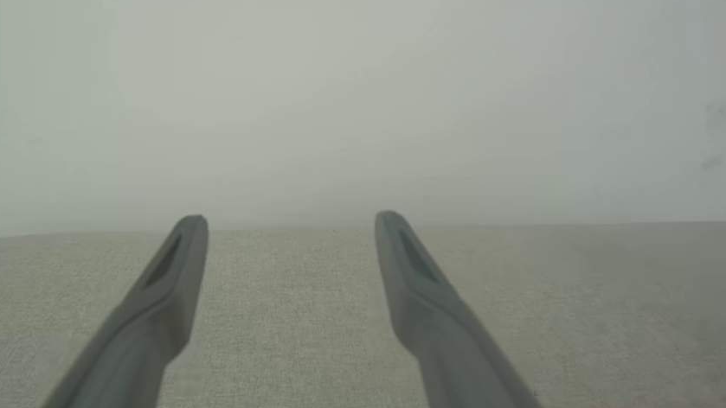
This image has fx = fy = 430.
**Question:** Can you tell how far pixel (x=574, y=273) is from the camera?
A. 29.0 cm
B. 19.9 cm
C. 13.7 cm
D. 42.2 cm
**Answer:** D

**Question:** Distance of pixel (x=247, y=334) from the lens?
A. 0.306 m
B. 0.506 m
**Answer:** A

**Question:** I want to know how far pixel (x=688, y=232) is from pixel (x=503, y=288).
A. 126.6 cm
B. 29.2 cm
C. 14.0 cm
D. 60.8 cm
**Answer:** B

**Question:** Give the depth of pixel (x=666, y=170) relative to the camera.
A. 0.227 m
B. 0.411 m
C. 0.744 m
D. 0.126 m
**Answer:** C

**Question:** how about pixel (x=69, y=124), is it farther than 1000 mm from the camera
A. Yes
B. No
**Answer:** B

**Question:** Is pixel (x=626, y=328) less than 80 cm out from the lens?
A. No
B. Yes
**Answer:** B

